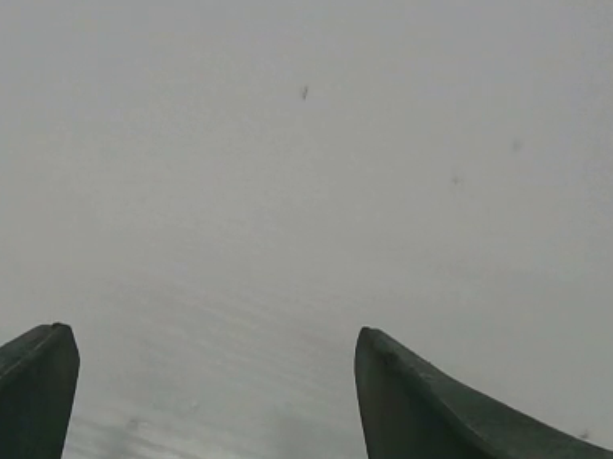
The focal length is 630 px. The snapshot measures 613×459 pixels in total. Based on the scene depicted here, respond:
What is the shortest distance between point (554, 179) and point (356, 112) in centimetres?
8.5

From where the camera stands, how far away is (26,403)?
10.8 centimetres

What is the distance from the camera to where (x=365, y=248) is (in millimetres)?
241

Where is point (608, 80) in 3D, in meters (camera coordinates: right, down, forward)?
(0.134, -0.066, 0.301)

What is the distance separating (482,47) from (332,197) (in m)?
0.112

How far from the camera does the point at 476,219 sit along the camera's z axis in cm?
25.4

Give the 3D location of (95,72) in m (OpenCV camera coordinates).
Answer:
(-0.091, -0.068, 0.265)

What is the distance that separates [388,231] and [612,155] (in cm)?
10.6

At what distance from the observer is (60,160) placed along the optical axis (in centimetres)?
24.2

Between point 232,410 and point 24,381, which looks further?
point 232,410

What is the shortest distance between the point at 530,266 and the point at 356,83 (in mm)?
105

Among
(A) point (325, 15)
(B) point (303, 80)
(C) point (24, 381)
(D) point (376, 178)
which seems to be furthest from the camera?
(A) point (325, 15)

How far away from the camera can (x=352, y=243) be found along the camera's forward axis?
0.241m

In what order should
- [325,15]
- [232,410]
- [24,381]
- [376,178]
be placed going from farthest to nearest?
[325,15], [376,178], [232,410], [24,381]

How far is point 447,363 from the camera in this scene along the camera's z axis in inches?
8.76

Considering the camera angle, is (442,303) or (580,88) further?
(580,88)

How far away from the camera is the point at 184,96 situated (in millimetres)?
265

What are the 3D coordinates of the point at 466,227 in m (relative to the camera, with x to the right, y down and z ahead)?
(0.061, 0.000, 0.251)

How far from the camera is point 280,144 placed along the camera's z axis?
259 millimetres

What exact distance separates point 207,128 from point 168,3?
0.074 metres

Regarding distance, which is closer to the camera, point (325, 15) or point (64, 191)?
point (64, 191)

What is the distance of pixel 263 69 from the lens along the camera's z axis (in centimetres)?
27.8

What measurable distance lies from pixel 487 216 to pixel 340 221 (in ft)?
0.192
